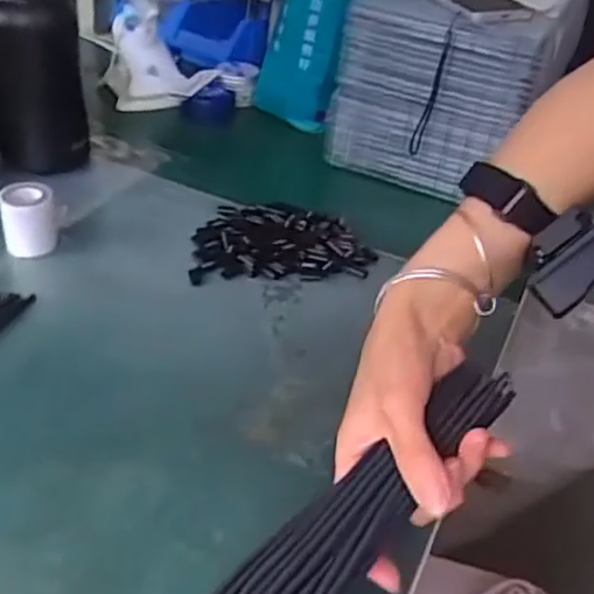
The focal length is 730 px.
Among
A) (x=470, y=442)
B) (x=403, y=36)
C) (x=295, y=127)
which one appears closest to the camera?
(x=470, y=442)

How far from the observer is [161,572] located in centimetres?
41.0

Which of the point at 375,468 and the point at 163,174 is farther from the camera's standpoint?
the point at 163,174

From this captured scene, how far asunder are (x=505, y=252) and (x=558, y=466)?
573 mm

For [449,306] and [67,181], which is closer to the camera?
[449,306]

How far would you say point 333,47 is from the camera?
85.3 centimetres

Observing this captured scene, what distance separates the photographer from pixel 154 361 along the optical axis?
0.564 metres

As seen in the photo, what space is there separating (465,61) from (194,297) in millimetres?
355

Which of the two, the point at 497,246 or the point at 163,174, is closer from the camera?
the point at 497,246

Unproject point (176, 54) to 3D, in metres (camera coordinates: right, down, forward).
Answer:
(-0.176, -0.355, 1.059)

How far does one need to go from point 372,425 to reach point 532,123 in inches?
8.40

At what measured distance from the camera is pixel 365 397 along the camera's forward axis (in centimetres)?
40.8

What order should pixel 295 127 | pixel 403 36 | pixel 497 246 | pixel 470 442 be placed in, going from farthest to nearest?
pixel 295 127 > pixel 403 36 > pixel 497 246 > pixel 470 442

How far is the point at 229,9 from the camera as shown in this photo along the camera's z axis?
1119 mm

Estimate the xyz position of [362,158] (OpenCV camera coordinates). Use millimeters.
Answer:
(75, -158, 828)

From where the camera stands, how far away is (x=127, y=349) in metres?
0.570

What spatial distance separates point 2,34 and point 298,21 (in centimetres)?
32.2

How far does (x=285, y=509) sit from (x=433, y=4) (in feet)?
1.708

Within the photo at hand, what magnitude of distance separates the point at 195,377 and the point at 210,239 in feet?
0.586

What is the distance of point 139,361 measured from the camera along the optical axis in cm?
55.9

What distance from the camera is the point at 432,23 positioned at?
71.4cm

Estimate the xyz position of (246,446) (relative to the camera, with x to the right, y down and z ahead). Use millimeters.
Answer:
(-34, 102, 500)

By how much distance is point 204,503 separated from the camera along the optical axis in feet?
1.481
